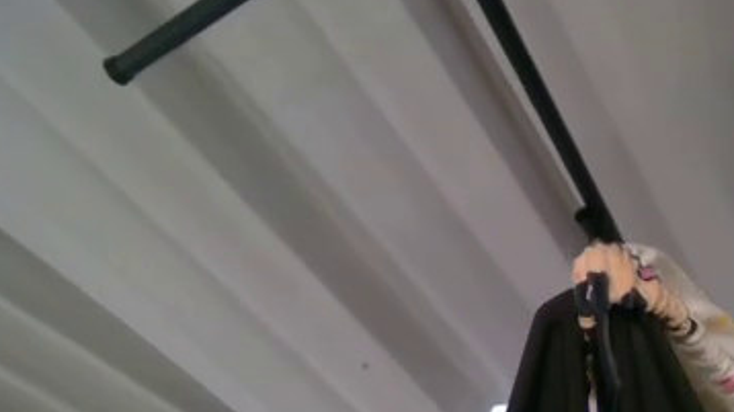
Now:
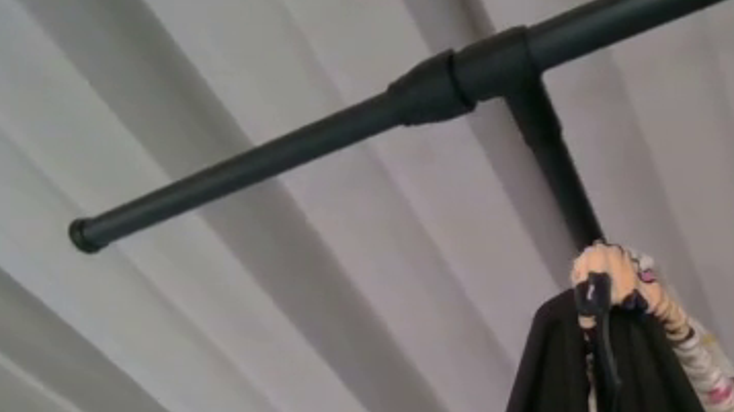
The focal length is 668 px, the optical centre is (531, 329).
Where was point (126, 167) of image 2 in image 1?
[115, 89]
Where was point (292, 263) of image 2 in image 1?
[268, 168]
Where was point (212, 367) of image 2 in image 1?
[208, 282]
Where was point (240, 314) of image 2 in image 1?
[229, 221]
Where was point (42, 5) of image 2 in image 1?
out of view
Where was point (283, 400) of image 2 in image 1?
[276, 305]
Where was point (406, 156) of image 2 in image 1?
[354, 50]
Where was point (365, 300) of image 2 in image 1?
[336, 196]
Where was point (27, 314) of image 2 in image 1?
[33, 264]
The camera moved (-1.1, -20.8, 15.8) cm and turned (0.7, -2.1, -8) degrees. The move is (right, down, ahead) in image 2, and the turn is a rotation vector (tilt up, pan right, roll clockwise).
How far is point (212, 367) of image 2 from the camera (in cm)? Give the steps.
Match in image 1: (208, 282)
Lens distortion: small
Without the rotation = (208, 282) rotated by (-0.7, 2.1, 8) degrees = (247, 249)
Disparity in y = 249 - 367 = -118 px
Pixels from centre = 249 - 329 = -80 px
Depth = (focal length * move down - pixels from centre * move ahead) / disparity = (668 * (-20.8) - (-80) * 15.8) / (-118) = (-13894.4 - (-1264)) / (-118) = -12630.4 / (-118) = 107.0 cm
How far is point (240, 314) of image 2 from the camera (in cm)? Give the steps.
Match in image 1: (229, 221)
Lens distortion: small
Without the rotation = (229, 221) rotated by (-0.7, 2.1, 8) degrees = (276, 192)
Disparity in y = 192 - 314 = -122 px
Pixels from centre = 192 - 329 = -137 px
Depth = (focal length * move down - pixels from centre * move ahead) / disparity = (668 * (-20.8) - (-137) * 15.8) / (-122) = (-13894.4 - (-2164.6)) / (-122) = -11729.8 / (-122) = 96.1 cm
